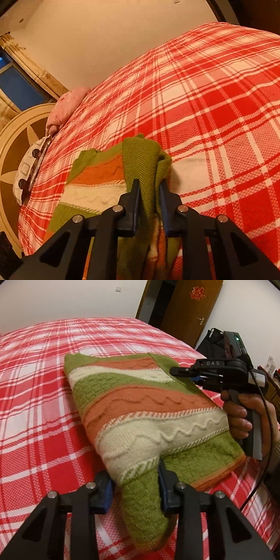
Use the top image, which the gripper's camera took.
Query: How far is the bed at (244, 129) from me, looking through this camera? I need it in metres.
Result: The bed at (244, 129) sits about 0.116 m away.
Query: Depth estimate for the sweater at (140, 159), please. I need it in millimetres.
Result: Maybe 116 mm.
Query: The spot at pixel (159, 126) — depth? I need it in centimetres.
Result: 20.3 cm or so.
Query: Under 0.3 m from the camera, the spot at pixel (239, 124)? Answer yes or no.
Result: Yes
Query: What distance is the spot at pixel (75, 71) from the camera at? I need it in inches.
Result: Maybe 58.4 in.
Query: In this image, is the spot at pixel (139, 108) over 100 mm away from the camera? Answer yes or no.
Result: Yes
